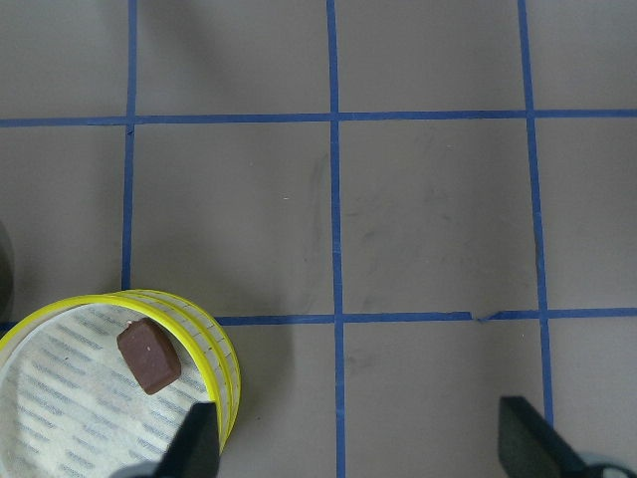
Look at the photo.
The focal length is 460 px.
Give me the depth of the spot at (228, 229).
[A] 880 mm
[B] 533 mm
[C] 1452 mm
B
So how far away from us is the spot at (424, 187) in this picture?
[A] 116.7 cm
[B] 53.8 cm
B
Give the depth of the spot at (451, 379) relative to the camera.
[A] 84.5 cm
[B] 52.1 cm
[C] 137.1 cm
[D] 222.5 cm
B
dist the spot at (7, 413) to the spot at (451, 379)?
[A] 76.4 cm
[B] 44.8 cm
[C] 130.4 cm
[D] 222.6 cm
B
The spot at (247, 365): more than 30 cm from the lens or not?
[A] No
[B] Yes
B
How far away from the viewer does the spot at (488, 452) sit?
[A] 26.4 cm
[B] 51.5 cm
B
